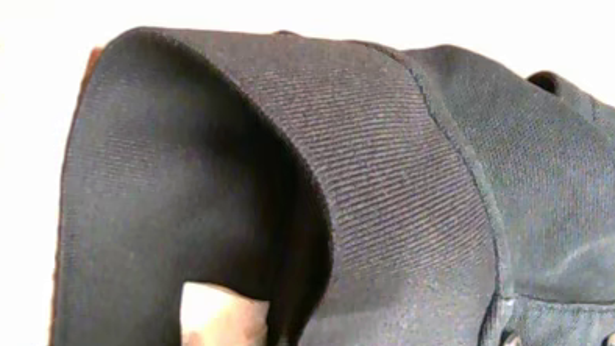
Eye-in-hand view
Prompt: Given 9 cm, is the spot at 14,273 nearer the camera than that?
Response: No.

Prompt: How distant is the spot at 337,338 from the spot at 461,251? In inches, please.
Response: 1.4 in.

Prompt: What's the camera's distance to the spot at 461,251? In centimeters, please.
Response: 12.0 cm.

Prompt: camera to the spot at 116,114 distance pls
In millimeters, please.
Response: 128 mm.

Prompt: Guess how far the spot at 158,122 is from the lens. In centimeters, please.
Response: 13.3 cm.

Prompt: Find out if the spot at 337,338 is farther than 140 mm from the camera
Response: No.

